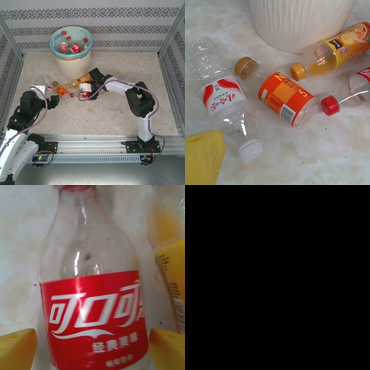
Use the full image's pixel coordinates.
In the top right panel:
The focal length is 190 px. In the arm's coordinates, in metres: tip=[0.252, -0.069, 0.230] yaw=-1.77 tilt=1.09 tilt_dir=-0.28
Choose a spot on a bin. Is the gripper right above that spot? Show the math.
Bin: pixel (307, 3)
Where the gripper would land: (282, 184)
Offset right in the image ≈ 0.015 m
Offset up in the image ≈ 0.236 m
Image right, in the arm's axes = (cos(yaw), sin(yaw)) = (cos(-1.77), sin(-1.77)) = (-0.198, -0.980)
Image up, in the arm's axes = (-sin(yaw), cos(yaw)) = (0.980, -0.198)
Move = offset right · image right + offset up · image up = 0.015 · (-0.198, -0.980) + 0.236 · (0.980, -0.198) = (0.228, -0.061) m
New position = tip + move = (0.252, -0.069) + (0.228, -0.061) = (0.480, -0.130) m
Distance to move = √(0.228² + (-0.061)²) = 0.236 m
Lined up (within 0.02 m)? 0.236 ≥ 0.02, so no
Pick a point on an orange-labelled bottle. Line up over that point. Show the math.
Orange-labelled bottle: pixel (283, 99)
Where the gripper would land: (282, 184)
Offset right in the image ≈ -0.009 m
Offset up in the image ≈ 0.106 m
Image right, in the arm's axes = (cos(yaw), sin(yaw)) = (cos(-1.77), sin(-1.77)) = (-0.198, -0.980)
Image up, in the arm's axes = (-sin(yaw), cos(yaw)) = (0.980, -0.198)
Move = offset right · image right + offset up · image up = -0.009 · (-0.198, -0.980) + 0.106 · (0.980, -0.198) = (0.106, -0.012) m
New position = tip + move = (0.252, -0.069) + (0.106, -0.012) = (0.358, -0.081) m
Distance to move = √(0.106² + (-0.012)²) = 0.107 m
Lined up before moving (within 0.02 m)? 0.107 ≥ 0.02, so no
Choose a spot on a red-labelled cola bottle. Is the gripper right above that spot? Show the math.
Red-labelled cola bottle: pixel (369, 87)
Where the gripper would land: (282, 184)
Offset right in the image ≈ 0.132 m
Offset up in the image ≈ 0.137 m
Image right, in the arm's axes = (cos(yaw), sin(yaw)) = (cos(-1.77), sin(-1.77)) = (-0.198, -0.980)
Image up, in the arm's axes = (-sin(yaw), cos(yaw)) = (0.980, -0.198)
Move = offset right · image right + offset up · image up = 0.132 · (-0.198, -0.980) + 0.137 · (0.980, -0.198) = (0.108, -0.156) m
New position = tip + move = (0.252, -0.069) + (0.108, -0.156) = (0.360, -0.225) m
Distance to move = √(0.108² + (-0.156)²) = 0.190 m
Lined up (within 0.02 m)? 0.190 ≥ 0.02, so no
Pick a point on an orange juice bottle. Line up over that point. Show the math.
Orange juice bottle: pixel (343, 49)
Where the gripper would land: (282, 184)
Offset right in the image ≈ 0.096 m
Offset up in the image ≈ 0.219 m
Image right, in the arm's axes = (cos(yaw), sin(yaw)) = (cos(-1.77), sin(-1.77)) = (-0.198, -0.980)
Image up, in the arm's axes = (-sin(yaw), cos(yaw)) = (0.980, -0.198)
Move = offset right · image right + offset up · image up = 0.096 · (-0.198, -0.980) + 0.219 · (0.980, -0.198) = (0.196, -0.137) m
New position = tip + move = (0.252, -0.069) + (0.196, -0.137) = (0.448, -0.206) m
Distance to move = √(0.196² + (-0.137)²) = 0.239 m
Lined up before moving (within 0.02 m)? 0.239 ≥ 0.02, so no
